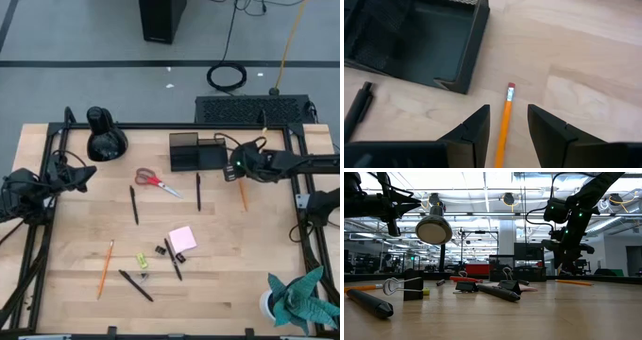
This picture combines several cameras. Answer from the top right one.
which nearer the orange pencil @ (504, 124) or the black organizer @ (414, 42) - the orange pencil
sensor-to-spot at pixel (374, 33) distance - 15 cm
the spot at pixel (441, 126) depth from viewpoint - 16 cm
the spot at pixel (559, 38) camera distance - 17 cm
